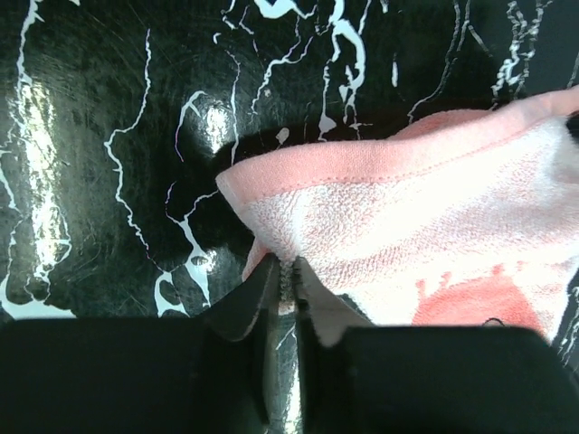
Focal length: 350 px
In this photo, of pixel column 504, row 297 and pixel column 309, row 110, the one closer to the camera is pixel column 309, row 110.
In the real scene, pixel column 418, row 174 and pixel column 42, row 80 are separated by six inches, point to point.
Pixel column 29, row 173 is at a depth of five inches.
Along the camera's viewing axis, pixel column 243, row 129 is six inches out.
